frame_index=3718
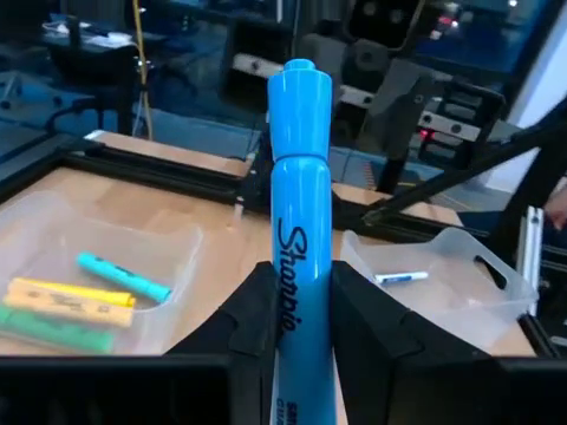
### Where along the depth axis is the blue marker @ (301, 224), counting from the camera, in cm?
9.8 cm

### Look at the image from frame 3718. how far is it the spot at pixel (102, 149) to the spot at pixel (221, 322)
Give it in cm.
69.4 cm

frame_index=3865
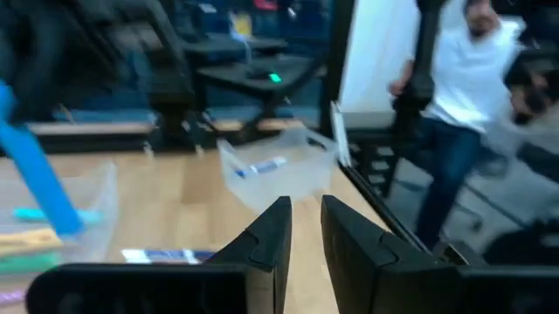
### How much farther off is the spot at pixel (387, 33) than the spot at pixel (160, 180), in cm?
244.3 cm

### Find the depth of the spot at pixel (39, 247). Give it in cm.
35.4 cm

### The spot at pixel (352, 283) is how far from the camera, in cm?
7.2 cm

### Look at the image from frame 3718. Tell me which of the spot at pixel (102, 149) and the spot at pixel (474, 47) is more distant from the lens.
the spot at pixel (474, 47)

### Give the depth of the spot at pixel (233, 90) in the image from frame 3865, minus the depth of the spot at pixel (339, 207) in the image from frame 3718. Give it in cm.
40.9 cm

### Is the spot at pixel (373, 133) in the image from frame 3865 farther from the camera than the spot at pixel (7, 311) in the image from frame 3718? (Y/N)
Y

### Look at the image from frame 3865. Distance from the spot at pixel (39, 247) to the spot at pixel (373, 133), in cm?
73.2 cm

